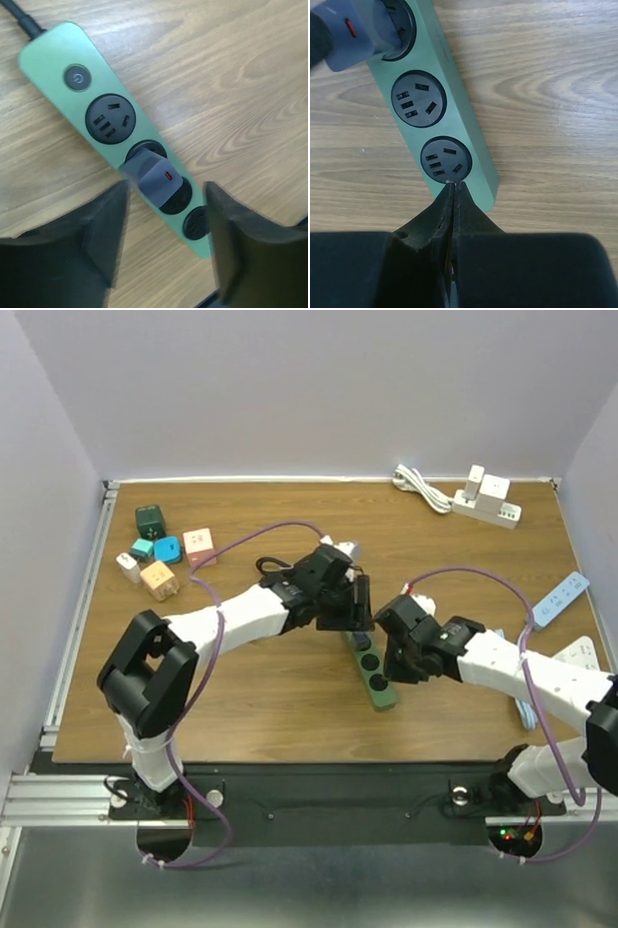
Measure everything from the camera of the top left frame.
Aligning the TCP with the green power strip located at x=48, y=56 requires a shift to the left.
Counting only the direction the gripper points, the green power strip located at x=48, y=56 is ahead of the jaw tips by 0.062 metres.
